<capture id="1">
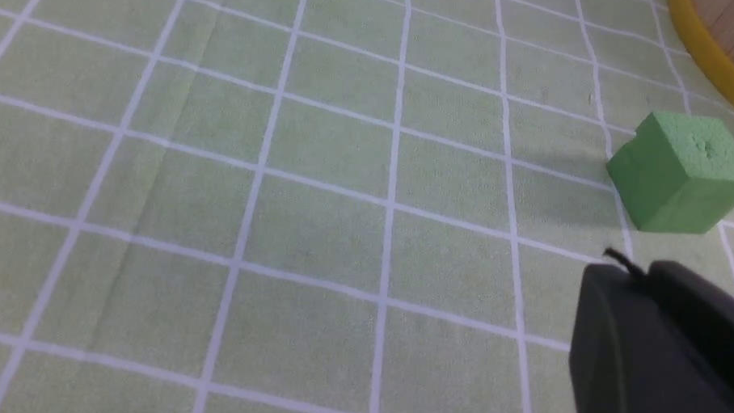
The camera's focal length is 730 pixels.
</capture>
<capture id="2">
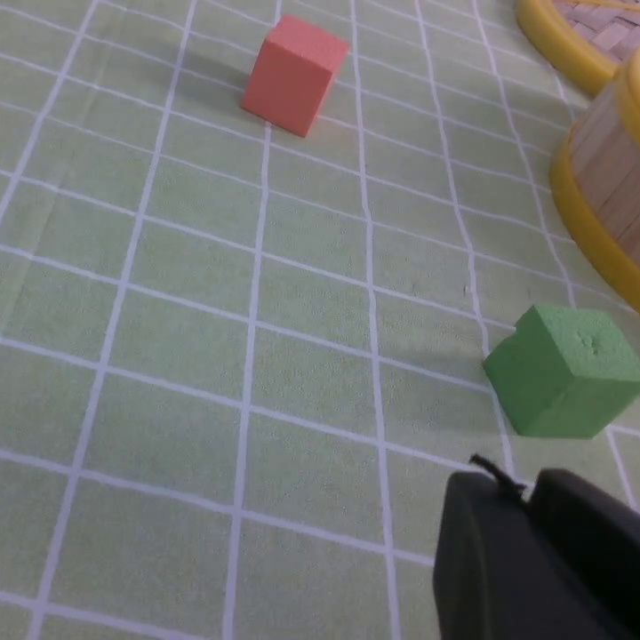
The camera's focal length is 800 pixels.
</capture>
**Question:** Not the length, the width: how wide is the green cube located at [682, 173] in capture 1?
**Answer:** Best guess: 2.1 inches.

